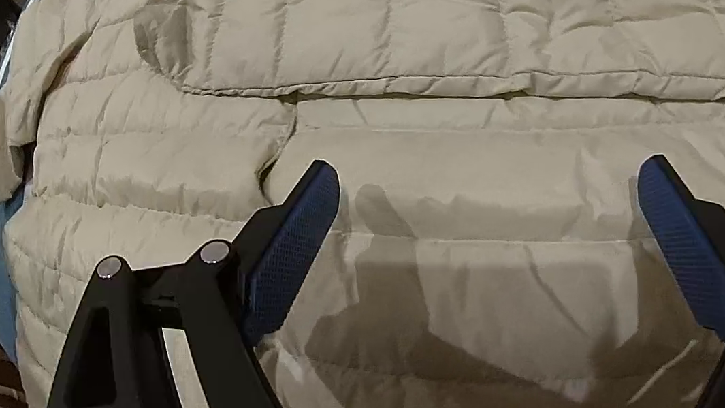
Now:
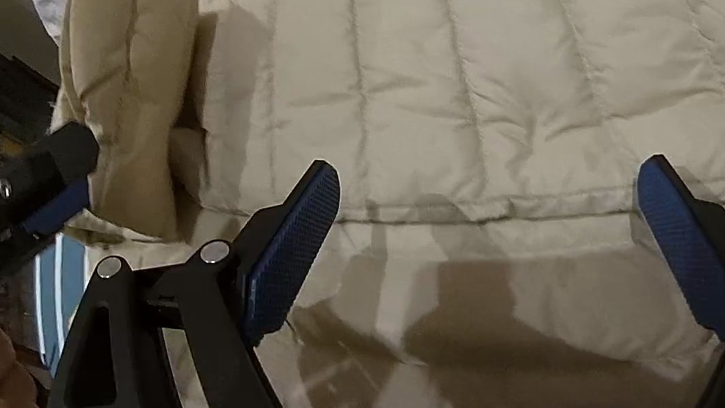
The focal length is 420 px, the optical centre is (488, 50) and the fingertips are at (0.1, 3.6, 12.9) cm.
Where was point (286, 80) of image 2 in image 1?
out of view
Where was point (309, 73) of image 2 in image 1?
out of view
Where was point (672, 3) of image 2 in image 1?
out of view
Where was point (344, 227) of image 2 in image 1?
[357, 103]
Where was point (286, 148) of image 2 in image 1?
[299, 21]
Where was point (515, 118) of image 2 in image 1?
[537, 9]
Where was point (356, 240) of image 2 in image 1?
[371, 119]
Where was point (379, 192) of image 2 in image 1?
[401, 59]
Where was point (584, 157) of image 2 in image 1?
[600, 45]
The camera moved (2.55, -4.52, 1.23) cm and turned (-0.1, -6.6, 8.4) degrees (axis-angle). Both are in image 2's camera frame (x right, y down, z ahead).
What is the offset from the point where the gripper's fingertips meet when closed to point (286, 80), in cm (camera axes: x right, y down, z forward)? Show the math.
In image 1: out of view, so can't triangulate
Depth by eye ≈ 18.2 cm
Right of the camera ≈ -9.5 cm
Down from the camera ≈ 1.4 cm
Offset = (right, down, depth) − fingertips = (-9.5, 1.4, 18.2) − (0.1, 3.6, 12.9) = (-9.6, -2.2, 5.3) cm
Is that point where the fingertips would close? no
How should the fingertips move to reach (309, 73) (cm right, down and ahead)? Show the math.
In image 1: out of view, so can't triangulate
Depth by eye ≈ 17.8 cm
Right of the camera ≈ -8.1 cm
Down from the camera ≈ 1.1 cm
Offset = (right, down, depth) − fingertips = (-8.1, 1.1, 17.8) − (0.1, 3.6, 12.9) = (-8.2, -2.5, 4.9) cm
Is that point where the fingertips would close? no
